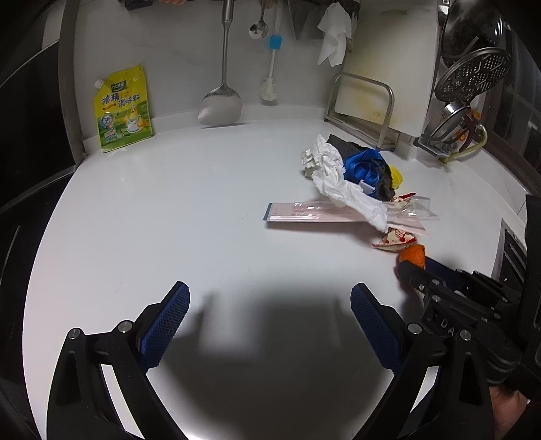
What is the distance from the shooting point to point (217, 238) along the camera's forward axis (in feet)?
0.626

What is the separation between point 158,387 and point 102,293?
0.308 feet

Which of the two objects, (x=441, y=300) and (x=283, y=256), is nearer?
(x=441, y=300)

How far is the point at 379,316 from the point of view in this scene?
7.7 cm

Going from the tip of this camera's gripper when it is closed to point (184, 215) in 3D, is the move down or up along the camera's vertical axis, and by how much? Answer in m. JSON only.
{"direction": "up", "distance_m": 0.046}

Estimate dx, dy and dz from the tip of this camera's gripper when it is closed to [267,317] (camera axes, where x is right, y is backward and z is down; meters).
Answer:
(-0.002, -0.009, 0.031)

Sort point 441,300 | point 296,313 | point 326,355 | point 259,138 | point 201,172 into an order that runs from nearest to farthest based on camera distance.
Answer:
point 441,300 < point 326,355 < point 296,313 < point 201,172 < point 259,138

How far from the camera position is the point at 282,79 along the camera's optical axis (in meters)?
0.439

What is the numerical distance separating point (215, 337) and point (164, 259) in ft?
0.276

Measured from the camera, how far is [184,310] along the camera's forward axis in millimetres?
102

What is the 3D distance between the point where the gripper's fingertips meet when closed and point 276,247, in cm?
6.2

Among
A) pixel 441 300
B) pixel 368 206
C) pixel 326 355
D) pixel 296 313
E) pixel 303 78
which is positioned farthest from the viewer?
pixel 303 78

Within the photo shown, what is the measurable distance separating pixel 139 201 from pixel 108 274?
10.8 centimetres

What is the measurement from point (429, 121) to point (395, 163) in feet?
0.569

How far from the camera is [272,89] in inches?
17.18

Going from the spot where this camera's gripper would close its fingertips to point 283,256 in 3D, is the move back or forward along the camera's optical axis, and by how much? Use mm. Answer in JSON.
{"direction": "forward", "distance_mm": 53}

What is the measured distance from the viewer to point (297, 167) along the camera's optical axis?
310mm

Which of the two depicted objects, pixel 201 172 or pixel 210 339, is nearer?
pixel 210 339

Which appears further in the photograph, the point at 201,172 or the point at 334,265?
the point at 201,172

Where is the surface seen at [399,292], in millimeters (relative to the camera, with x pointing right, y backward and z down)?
(120, -160, 62)

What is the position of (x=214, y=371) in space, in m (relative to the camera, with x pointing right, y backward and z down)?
(-0.036, -0.107, 0.093)

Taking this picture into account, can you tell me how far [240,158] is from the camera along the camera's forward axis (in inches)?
12.32

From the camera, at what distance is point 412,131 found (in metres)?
0.340

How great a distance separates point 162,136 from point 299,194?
1.113 feet

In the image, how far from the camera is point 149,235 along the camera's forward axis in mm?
183

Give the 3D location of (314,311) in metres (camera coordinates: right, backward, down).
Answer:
(0.034, -0.146, 0.065)

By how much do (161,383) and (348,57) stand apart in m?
0.726
